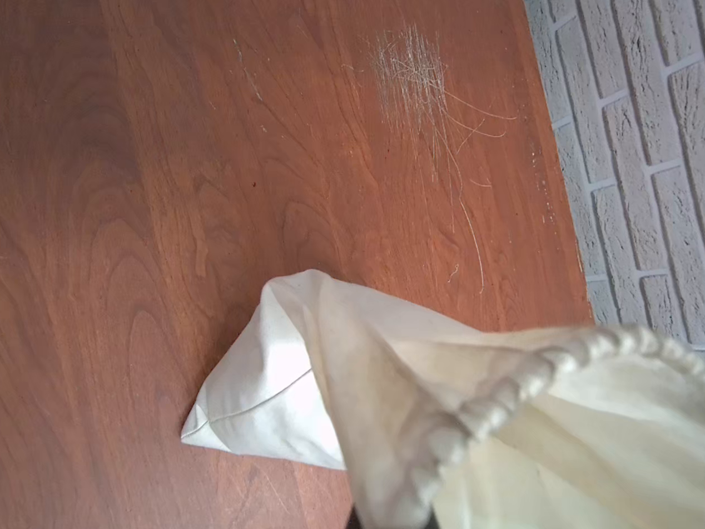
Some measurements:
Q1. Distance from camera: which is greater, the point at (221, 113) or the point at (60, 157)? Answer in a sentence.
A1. I'd go with the point at (221, 113).

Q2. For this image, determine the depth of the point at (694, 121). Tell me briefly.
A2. About 18.3 inches.

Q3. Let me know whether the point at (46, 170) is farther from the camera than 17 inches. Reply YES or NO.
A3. NO

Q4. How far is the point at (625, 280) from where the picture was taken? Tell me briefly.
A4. 22.9 inches, roughly.

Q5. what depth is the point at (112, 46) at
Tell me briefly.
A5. 11.6 inches.

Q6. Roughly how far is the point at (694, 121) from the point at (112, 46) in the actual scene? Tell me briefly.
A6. Roughly 26.5 inches.

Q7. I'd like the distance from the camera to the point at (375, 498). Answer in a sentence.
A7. It's 2.7 inches away.

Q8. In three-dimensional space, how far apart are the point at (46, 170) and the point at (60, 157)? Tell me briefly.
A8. ~0.5 inches

